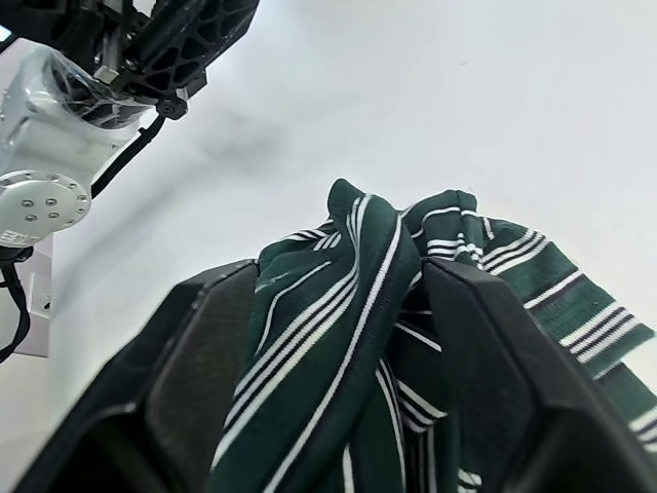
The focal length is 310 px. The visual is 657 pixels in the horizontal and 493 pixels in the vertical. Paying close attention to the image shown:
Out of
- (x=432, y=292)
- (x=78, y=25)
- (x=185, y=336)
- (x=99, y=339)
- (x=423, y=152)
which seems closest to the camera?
(x=185, y=336)

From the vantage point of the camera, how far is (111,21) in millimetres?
138

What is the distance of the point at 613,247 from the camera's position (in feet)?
0.398

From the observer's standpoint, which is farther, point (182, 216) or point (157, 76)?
point (182, 216)

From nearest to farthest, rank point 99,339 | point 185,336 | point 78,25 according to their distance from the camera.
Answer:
point 185,336, point 78,25, point 99,339

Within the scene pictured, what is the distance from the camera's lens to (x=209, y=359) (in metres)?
0.068

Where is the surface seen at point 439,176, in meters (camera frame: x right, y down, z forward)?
(0.062, -0.048, 0.178)

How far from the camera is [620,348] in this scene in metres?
0.100

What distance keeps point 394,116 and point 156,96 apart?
5.78 inches

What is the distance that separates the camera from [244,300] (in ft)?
0.291

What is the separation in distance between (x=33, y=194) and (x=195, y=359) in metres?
0.208

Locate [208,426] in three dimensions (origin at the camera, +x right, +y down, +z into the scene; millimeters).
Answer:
(-27, 36, 68)

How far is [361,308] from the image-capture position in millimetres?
105

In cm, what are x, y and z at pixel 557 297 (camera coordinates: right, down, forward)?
(8.1, 1.4, 11.2)

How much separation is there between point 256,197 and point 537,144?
18.7 cm

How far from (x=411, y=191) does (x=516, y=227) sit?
66 millimetres

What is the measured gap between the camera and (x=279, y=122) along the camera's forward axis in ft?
0.885

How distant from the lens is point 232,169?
27.3 cm

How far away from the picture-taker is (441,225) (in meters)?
0.128

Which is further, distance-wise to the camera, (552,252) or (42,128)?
(42,128)

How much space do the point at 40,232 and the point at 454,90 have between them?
0.965 feet

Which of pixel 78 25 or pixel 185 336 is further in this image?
pixel 78 25
